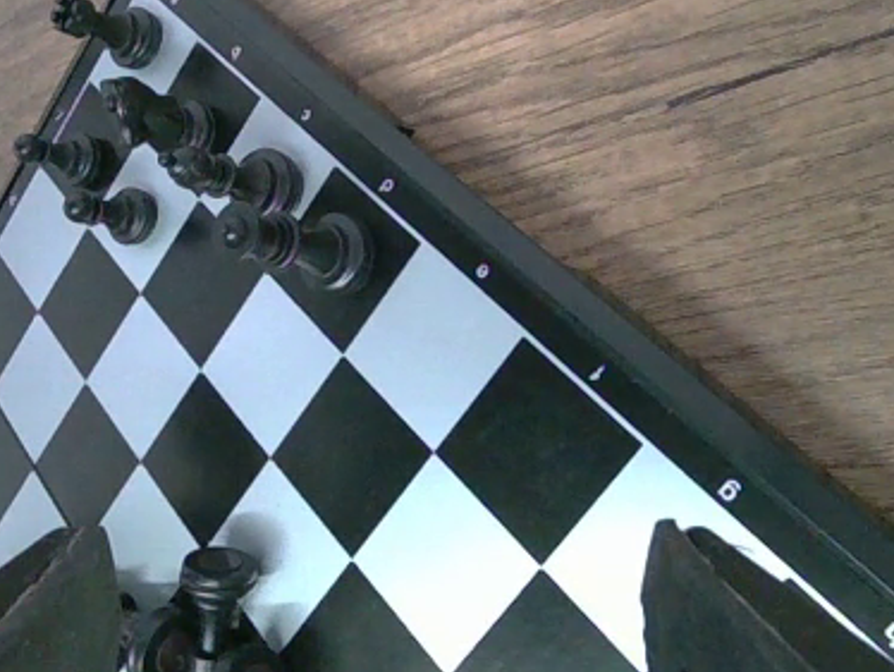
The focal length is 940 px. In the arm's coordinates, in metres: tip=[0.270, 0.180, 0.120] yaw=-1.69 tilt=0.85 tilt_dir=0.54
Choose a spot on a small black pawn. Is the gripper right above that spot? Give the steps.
Small black pawn: pixel (132, 32)
Going straight down, the gripper lands at: (667, 522)
Offset right in the image: about -0.135 m
Offset up in the image: about 0.125 m
Image right, in the arm's axes = (cos(yaw), sin(yaw)) = (cos(-1.69), sin(-1.69)) = (-0.119, -0.993)
Image up, in the arm's axes = (-sin(yaw), cos(yaw)) = (0.993, -0.119)
Move = offset right * image right + offset up * image up = -0.135 * (-0.119, -0.993) + 0.125 * (0.993, -0.119) = (0.140, 0.119) m
New position = tip + move = (0.270, 0.180) + (0.140, 0.119) = (0.410, 0.299) m
Distance to move = sqrt(0.140^2 + 0.119^2) = 0.184 m
Lined up (within 0.02 m)? 0.184 >= 0.02, so no
